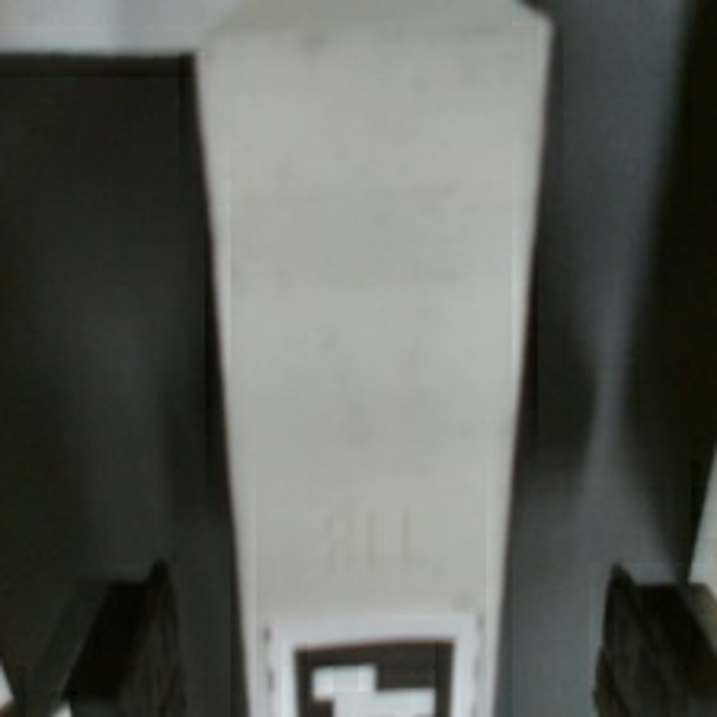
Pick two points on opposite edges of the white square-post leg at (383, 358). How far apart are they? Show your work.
Physical span ≈ 3.0 cm
Opposite edges: (225, 358), (520, 358)
Apparent span = 520 − 225 = 295 px
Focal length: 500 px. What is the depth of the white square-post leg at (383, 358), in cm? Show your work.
Distance = focal length × physical span ÷ apparent span = 500 × 3.0 ÷ 295 = 5.1 cm
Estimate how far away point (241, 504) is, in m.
0.056
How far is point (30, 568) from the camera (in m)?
0.095
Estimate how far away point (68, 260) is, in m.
0.081
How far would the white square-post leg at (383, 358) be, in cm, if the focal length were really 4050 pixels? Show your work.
Distance = focal length × physical span ÷ apparent span = 4050 × 3.0 ÷ 295 = 41.2 cm
